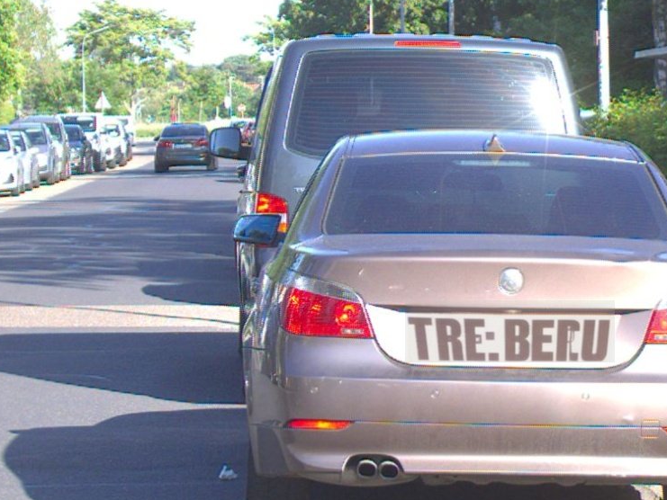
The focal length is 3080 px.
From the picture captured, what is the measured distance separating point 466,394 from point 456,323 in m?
0.26

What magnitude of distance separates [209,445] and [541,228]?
3.69 m

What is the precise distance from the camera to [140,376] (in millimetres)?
18060

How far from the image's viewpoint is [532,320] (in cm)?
1025

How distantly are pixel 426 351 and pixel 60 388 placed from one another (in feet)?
23.1

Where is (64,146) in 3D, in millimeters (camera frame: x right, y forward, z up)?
(-6468, 74177, 2481)

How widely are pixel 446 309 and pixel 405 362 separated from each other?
229mm

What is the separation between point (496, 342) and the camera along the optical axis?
10.5 meters

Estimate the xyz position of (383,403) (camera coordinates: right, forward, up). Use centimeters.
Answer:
(17, 1032, -51)

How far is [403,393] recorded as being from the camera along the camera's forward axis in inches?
404

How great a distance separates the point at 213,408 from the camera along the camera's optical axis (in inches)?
635

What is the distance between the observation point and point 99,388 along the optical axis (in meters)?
17.4

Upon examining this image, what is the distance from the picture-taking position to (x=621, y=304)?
10360mm

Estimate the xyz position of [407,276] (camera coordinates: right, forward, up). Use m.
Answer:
(0.25, 10.36, -0.09)

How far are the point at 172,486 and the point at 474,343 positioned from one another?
2.83 meters

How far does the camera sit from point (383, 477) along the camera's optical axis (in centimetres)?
1039

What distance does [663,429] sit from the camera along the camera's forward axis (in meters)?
10.3

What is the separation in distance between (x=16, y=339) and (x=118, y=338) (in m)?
0.69
